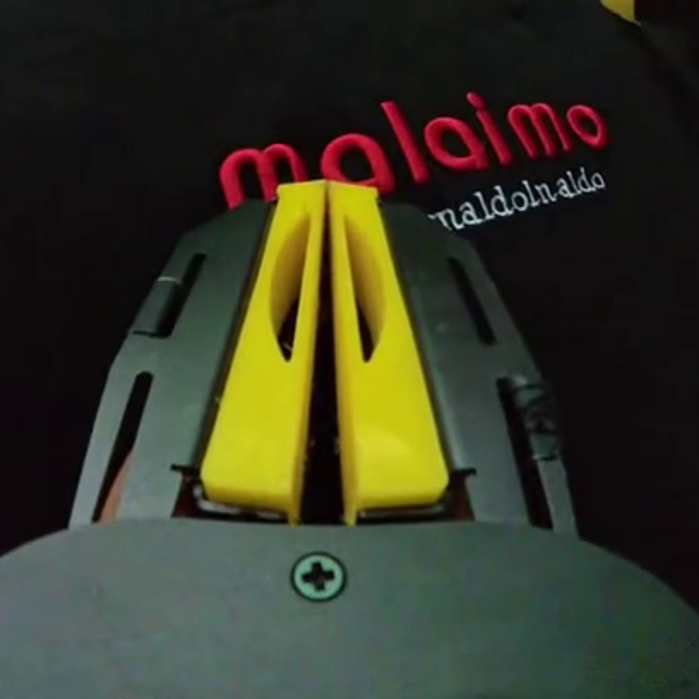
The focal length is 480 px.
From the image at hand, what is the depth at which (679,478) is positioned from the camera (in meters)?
0.277

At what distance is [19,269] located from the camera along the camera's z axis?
0.184 m

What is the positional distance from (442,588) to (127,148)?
0.743 ft

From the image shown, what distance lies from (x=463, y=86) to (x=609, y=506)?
0.881 ft

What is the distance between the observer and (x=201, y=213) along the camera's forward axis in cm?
21.2

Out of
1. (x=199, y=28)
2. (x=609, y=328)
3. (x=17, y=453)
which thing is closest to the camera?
(x=17, y=453)

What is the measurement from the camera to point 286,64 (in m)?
0.236

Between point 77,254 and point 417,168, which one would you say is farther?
point 417,168

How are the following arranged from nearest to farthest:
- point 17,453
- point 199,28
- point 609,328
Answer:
point 17,453 < point 199,28 < point 609,328

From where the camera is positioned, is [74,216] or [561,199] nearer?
[74,216]

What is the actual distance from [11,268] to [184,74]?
5.31 inches

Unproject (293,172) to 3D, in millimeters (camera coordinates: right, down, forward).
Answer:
(-28, -87, 227)

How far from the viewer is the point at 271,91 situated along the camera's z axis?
23.1 centimetres

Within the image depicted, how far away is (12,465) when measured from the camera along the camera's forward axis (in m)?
0.175

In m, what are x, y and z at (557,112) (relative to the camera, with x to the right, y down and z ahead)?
(0.149, -0.154, 0.289)

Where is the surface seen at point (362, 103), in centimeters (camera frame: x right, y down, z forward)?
(0.9, -13.6, 24.6)

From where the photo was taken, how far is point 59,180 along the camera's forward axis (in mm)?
193

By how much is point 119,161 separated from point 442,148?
6.99 inches

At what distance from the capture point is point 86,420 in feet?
0.614

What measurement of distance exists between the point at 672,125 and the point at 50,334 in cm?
46.5

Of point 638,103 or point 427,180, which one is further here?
point 638,103

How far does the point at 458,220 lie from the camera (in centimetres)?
25.2

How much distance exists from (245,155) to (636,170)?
0.280 m
